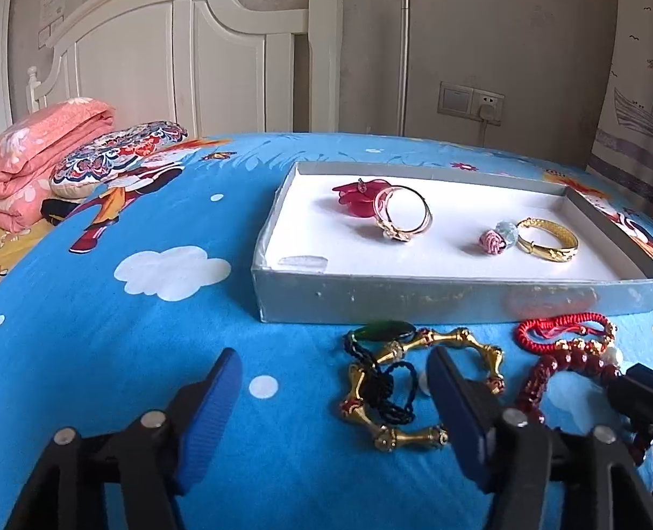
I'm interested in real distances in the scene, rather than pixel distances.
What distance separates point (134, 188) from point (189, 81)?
2.385ft

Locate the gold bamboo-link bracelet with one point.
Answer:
(417, 389)

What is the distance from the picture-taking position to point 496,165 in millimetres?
441

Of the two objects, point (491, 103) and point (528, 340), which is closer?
point (528, 340)

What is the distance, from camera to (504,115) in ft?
2.40

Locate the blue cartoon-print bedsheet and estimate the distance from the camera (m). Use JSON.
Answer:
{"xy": [121, 336], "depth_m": 0.155}

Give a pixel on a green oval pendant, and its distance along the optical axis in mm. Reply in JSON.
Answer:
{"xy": [384, 333], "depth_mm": 154}

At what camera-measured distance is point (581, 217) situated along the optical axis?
264 mm

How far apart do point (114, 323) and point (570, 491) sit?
21.6 centimetres

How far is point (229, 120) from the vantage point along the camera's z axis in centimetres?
89.0

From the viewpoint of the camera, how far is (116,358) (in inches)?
5.59

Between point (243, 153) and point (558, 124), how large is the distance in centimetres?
83.1

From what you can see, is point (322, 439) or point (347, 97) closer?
point (322, 439)

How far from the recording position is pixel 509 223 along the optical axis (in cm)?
23.6

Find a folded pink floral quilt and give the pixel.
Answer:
(29, 164)

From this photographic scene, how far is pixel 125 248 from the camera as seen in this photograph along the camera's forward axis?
0.760ft

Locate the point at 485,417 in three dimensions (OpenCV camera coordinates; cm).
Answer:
(4.1, 3.9, 7.2)

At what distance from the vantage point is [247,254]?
22.3 cm

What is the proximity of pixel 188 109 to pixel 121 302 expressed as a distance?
93.3 centimetres

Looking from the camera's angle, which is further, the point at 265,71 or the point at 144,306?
the point at 265,71

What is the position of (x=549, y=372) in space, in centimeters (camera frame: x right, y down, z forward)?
(11.2, 5.3, 13.2)
